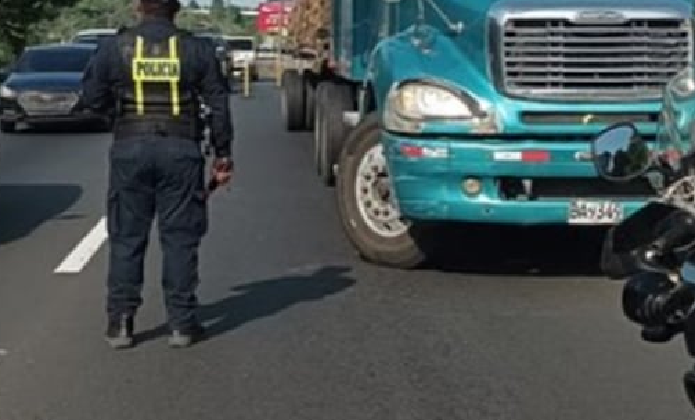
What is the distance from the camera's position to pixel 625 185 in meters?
10.6

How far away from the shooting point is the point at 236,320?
955 cm

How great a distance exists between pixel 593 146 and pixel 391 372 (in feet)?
10.7

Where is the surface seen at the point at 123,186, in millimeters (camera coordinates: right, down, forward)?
(-1137, -119, 8768)

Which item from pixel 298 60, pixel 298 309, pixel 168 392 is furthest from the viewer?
pixel 298 60

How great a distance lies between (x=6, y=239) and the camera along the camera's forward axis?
13096 millimetres

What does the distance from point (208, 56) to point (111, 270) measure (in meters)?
1.20

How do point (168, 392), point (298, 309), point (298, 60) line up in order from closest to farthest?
point (168, 392), point (298, 309), point (298, 60)

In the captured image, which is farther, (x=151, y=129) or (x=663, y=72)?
(x=663, y=72)

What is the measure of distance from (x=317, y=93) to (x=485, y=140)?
265 inches

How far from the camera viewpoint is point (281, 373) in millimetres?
8186

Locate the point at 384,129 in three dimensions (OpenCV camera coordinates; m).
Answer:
(0.23, -0.50, 10.78)

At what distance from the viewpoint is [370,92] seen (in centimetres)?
1225

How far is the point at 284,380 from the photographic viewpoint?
8038 mm

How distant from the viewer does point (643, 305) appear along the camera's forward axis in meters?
4.83

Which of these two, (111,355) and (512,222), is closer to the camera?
(111,355)

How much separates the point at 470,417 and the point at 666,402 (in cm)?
92

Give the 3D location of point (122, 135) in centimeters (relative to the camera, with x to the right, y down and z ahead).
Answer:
(-115, -38, 881)

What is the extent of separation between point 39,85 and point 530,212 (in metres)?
17.3

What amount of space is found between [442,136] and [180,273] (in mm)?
2338

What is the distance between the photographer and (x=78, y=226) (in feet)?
45.7

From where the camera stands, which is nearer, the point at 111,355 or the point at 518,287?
the point at 111,355

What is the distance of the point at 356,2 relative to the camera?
13.6 meters
